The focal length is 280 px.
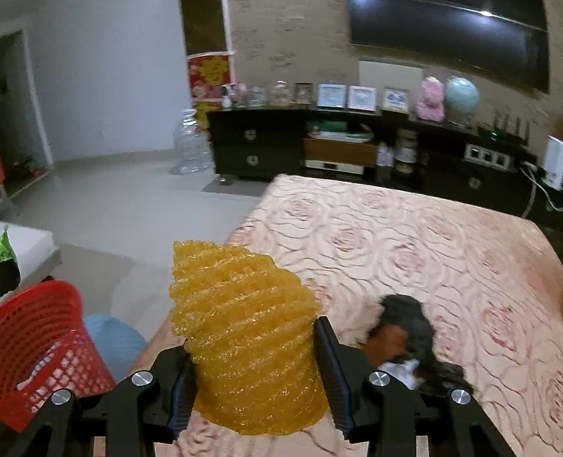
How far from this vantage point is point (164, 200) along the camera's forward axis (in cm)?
152.3

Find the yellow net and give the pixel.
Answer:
[250, 345]

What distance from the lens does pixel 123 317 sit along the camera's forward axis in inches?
31.37

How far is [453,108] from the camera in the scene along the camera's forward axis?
1.106m

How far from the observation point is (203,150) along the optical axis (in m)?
1.840

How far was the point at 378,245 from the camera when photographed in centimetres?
41.7

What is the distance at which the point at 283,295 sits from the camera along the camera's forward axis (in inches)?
4.25

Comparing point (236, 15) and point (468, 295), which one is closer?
point (468, 295)

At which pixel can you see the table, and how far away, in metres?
[471,276], 0.349 metres

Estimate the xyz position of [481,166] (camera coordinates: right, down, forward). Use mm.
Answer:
(910, -306, 1032)

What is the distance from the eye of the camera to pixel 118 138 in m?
2.224

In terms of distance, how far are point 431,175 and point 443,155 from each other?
0.377ft

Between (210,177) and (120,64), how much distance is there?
1.393 m

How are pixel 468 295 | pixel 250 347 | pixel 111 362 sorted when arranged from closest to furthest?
pixel 250 347 < pixel 468 295 < pixel 111 362

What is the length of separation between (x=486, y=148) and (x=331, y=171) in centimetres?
79.8

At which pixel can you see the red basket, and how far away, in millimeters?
[30,350], 257 millimeters

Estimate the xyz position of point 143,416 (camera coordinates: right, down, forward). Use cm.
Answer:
(-3.6, 4.9, 5.6)

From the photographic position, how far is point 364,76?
1.436 metres

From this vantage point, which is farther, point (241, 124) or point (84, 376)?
point (241, 124)

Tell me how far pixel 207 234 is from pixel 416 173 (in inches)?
42.54
